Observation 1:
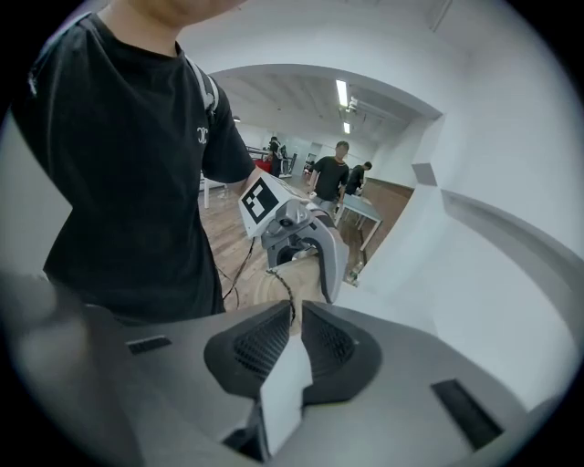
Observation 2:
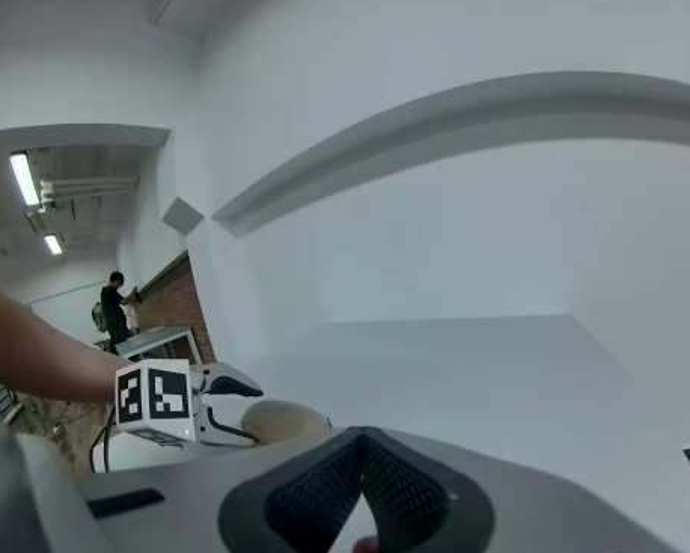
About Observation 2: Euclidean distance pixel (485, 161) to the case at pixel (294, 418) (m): 0.90
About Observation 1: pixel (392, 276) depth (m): 1.22
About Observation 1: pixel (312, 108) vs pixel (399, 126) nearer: pixel (399, 126)
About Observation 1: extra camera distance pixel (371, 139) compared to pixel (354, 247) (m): 1.80
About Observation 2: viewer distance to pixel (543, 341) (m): 0.45
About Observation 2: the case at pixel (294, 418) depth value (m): 0.30
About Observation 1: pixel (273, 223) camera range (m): 0.20
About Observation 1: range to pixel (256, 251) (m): 1.82
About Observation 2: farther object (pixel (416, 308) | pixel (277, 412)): pixel (416, 308)
